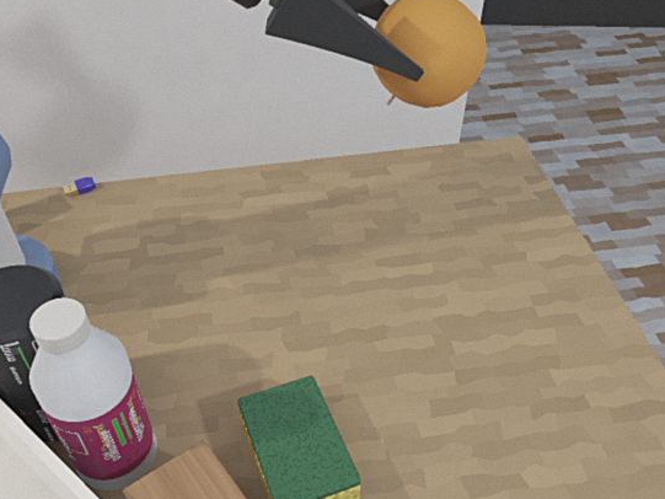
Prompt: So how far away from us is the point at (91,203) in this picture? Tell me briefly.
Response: Close to 67.0 cm.

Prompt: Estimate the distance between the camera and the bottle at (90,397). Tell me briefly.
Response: 38.8 cm or so.

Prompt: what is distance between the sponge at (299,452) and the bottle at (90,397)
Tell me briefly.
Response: Best guess: 14.1 cm.

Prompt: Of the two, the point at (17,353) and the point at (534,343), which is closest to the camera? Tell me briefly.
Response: The point at (17,353) is nearer.

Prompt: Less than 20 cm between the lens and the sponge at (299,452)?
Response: nope

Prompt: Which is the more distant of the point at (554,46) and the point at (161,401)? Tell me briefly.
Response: The point at (554,46).

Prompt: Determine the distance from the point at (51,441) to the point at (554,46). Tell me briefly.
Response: 267.8 cm or so.

